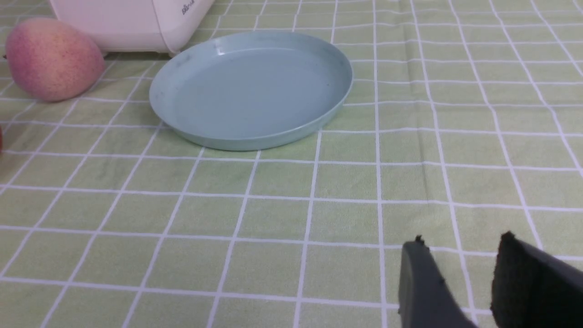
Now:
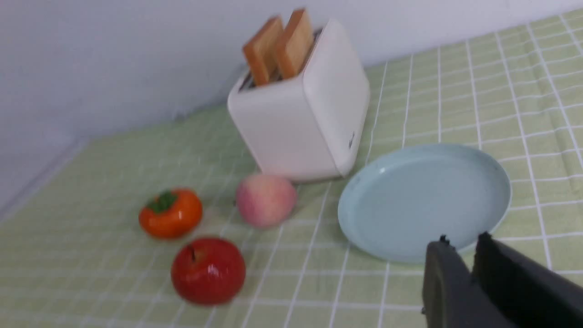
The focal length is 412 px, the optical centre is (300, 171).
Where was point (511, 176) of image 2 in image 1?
[356, 75]
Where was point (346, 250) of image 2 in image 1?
[153, 133]
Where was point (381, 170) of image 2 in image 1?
[220, 53]
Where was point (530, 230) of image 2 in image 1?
[364, 124]
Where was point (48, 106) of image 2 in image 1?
out of view
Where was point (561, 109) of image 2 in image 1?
[415, 25]
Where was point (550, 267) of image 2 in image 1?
[378, 160]
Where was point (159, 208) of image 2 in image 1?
out of view
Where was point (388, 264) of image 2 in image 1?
[202, 149]
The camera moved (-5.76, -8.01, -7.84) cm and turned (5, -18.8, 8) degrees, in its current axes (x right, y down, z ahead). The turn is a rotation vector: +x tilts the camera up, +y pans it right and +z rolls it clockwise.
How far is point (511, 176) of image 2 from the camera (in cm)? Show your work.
Match in image 1: (356, 75)
Lens distortion: small
With the camera's turn undone = (356, 75) rotated by (-5, 18.8, -8) degrees = (490, 87)
Parallax in y = 87 - 176 = -89 px
Pixels from centre = 87 - 171 = -84 px
Depth = (focal length * move down - pixels from centre * move ahead) / parallax = (412 * (-8.01) - (-84) * (-7.84)) / (-89) = (-3300.12 - 658.56) / (-89) = -3958.68 / (-89) = 44.5 cm
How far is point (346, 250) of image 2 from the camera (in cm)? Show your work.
Match in image 1: (153, 133)
Lens distortion: small
With the camera's turn undone = (153, 133) rotated by (-5, 18.8, -8) degrees = (293, 181)
Parallax in y = 181 - 250 = -69 px
Pixels from centre = 181 - 171 = 10 px
Depth = (focal length * move down - pixels from centre * move ahead) / parallax = (412 * (-8.01) - 10 * (-7.84)) / (-69) = (-3300.12 - (-78.4)) / (-69) = -3221.72 / (-69) = 46.7 cm
